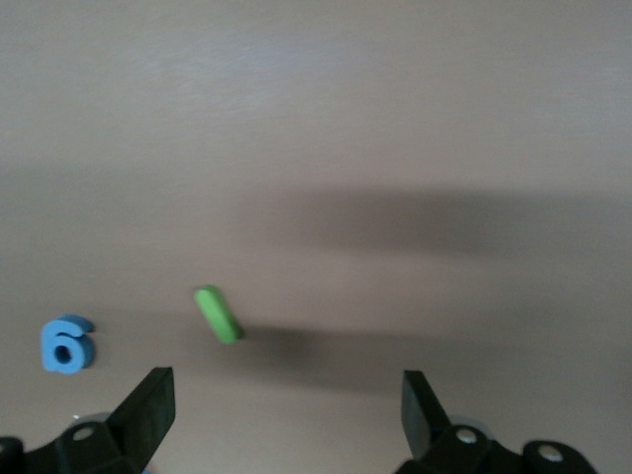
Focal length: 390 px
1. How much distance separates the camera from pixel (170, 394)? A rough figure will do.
15 cm
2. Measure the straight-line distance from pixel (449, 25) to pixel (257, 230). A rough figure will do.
13 cm
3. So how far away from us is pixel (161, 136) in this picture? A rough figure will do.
19 cm
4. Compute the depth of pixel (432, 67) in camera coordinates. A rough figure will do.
18 cm
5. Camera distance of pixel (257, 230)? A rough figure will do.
20 cm
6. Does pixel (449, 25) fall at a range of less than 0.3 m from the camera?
yes
